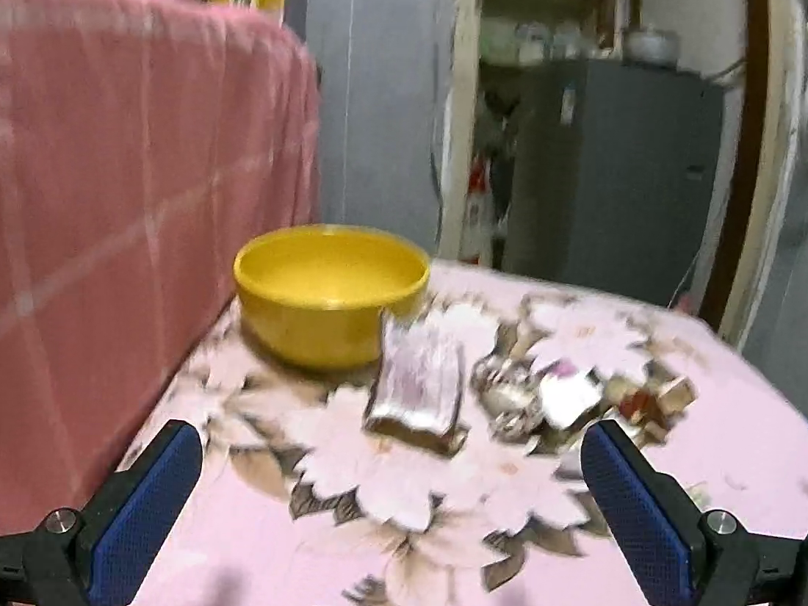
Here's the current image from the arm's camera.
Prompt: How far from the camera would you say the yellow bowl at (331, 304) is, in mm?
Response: 256

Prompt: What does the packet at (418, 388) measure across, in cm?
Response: 4.9

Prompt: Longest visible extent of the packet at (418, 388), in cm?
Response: 7.0

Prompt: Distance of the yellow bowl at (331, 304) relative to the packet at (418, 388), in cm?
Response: 6.8

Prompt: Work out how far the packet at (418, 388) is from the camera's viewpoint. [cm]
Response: 24.2

